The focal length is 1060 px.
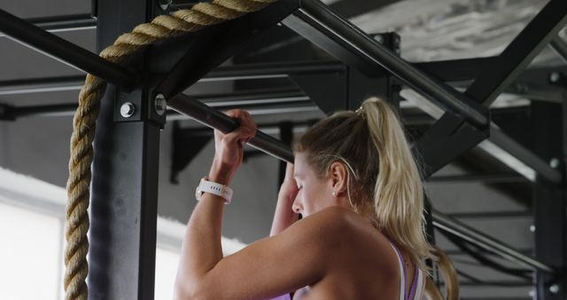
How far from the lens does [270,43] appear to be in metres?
4.36

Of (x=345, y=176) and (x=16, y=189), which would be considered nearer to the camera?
(x=345, y=176)

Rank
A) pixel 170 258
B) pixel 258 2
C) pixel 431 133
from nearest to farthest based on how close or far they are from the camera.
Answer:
pixel 258 2, pixel 431 133, pixel 170 258

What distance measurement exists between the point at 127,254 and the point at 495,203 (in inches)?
177

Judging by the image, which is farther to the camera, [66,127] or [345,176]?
[66,127]

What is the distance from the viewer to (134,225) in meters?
1.69

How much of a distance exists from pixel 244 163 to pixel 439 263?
239 centimetres

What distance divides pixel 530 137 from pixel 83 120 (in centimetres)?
359

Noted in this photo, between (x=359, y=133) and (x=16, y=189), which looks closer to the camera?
(x=359, y=133)

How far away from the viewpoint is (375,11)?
13.5 ft

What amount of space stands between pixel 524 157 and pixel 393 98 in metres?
1.20

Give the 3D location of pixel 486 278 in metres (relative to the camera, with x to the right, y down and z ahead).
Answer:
(1.16, 0.73, 6.02)

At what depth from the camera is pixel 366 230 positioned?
6.24ft

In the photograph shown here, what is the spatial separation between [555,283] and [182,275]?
2.97 metres

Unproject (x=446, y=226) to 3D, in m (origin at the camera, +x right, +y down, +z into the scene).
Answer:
(0.52, 0.25, 3.40)

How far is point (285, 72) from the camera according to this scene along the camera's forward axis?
10.2ft

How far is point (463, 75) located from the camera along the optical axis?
3.15 meters

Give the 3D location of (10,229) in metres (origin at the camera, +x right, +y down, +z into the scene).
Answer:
(-0.87, 0.25, 3.39)

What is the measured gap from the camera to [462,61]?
124 inches

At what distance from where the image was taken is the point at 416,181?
2020mm

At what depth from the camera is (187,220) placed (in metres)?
4.23

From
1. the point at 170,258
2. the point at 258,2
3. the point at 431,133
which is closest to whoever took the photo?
the point at 258,2

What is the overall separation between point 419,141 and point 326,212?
1266 millimetres
